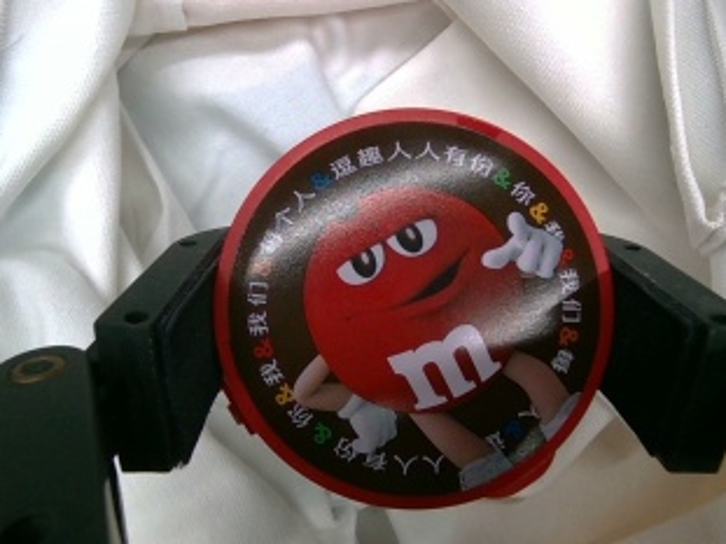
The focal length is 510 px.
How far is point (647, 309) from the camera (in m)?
0.077
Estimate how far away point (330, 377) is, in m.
0.074
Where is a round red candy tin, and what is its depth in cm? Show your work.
Pixel: (414, 281)
Edge pixels: (413, 110), (413, 507)
Apparent size = 507 − 110 = 397 px
True size ≈ 5.8 cm
Distance from the camera = focal length × true size ÷ apparent size = 510 × 5.8 ÷ 397 = 7.5 cm
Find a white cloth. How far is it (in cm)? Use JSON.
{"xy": [94, 106], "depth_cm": 15.0}
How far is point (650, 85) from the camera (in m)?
0.154
